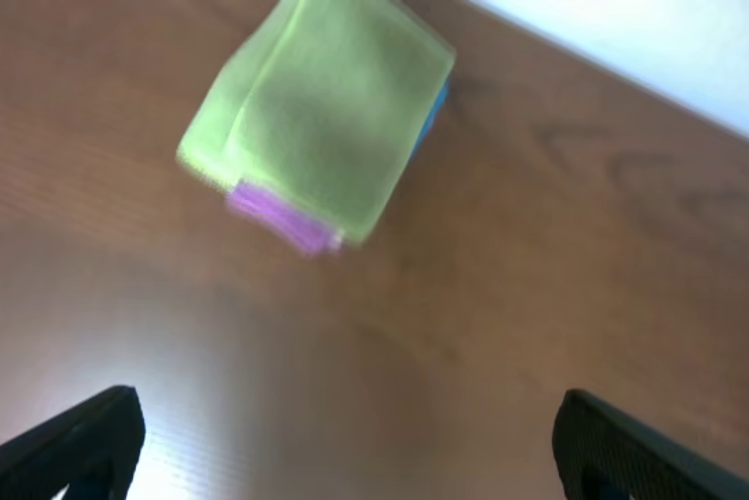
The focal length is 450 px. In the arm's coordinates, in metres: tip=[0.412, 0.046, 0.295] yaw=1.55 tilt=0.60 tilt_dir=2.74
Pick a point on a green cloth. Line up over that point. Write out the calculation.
Green cloth: pixel (308, 122)
Where the gripper would land: (256, 322)
Gap right in the image ≈ 0.022 m
Gap up in the image ≈ 0.132 m
Image right, in the arm's axes = (cos(yaw), sin(yaw)) = (cos(1.55), sin(1.55)) = (0.021, 1.000)
Image up, in the arm's axes = (-sin(yaw), cos(yaw)) = (-1.000, 0.021)
Move = gap right × image right + gap up × image up = 0.022 × (0.021, 1.000) + 0.132 × (-1.000, 0.021) = (-0.132, 0.025) m
Target = tip + move = (0.412, 0.046) + (-0.132, 0.025) = (0.280, 0.071) m
Distance to move = √((-0.132)² + 0.025²) = 0.134 m
Lined up already (within 0.02 m)? 0.134 ≥ 0.02, so no
